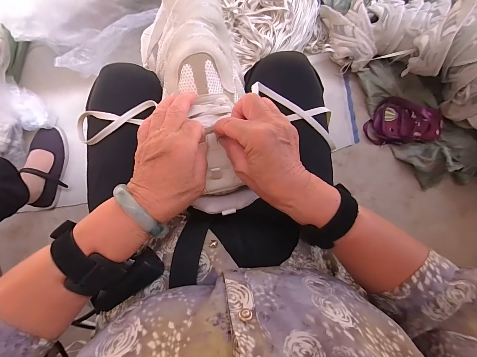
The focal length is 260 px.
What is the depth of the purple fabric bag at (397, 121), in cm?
83.0
